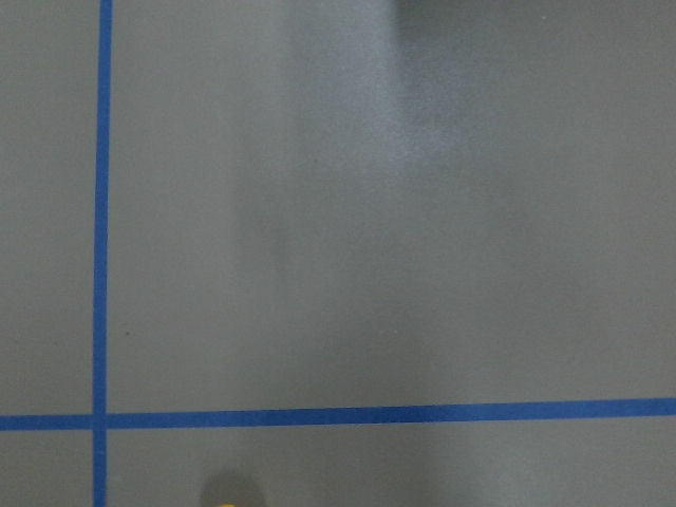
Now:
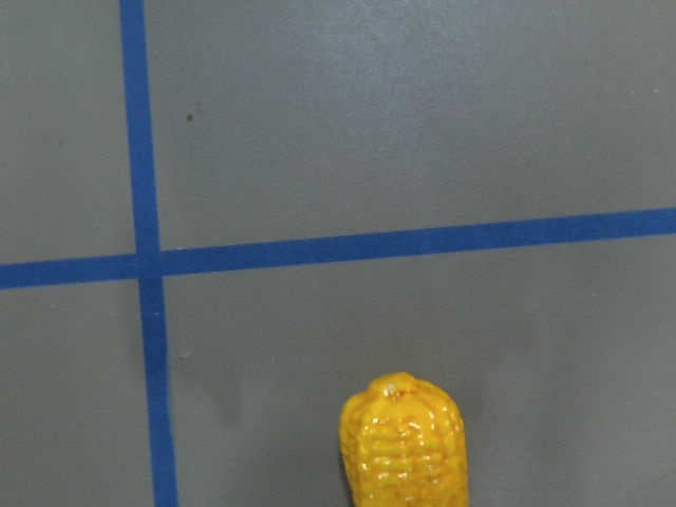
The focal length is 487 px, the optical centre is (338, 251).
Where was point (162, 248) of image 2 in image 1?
[107, 412]
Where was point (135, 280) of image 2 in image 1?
[91, 430]
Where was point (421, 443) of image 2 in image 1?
out of view
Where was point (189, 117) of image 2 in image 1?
[128, 334]
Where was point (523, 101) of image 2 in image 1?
[318, 334]
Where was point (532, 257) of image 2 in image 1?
[321, 432]
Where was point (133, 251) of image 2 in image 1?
[90, 413]
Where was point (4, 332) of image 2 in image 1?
[14, 457]
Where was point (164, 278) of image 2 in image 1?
[107, 430]
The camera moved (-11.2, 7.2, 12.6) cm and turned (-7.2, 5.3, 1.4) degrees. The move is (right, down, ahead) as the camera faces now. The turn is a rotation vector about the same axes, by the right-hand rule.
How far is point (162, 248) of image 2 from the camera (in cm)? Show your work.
Match in image 1: (107, 412)
Lens distortion: small
Corrected for the turn = (107, 412) rotated by (7.2, -5.3, -1.4) degrees = (62, 359)
Disparity in y = 359 − 248 = 111 px
Pixels from centre = 359 − 251 = 108 px
Depth = (focal length × move down − pixels from centre × move ahead) ÷ disparity = (487 × 7.2 − 108 × 12.6) ÷ 111 = (3506.4 − 1360.8) ÷ 111 = 2145.6 ÷ 111 = 19.3 cm
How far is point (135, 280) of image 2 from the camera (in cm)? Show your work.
Match in image 1: (91, 430)
Lens distortion: small
Corrected for the turn = (91, 430) rotated by (7.2, -5.3, -1.4) degrees = (46, 377)
Disparity in y = 377 − 280 = 97 px
Pixels from centre = 377 − 251 = 126 px
Depth = (focal length × move down − pixels from centre × move ahead) ÷ disparity = (487 × 7.2 − 126 × 12.6) ÷ 97 = (3506.4 − 1587.6) ÷ 97 = 1918.8 ÷ 97 = 19.8 cm
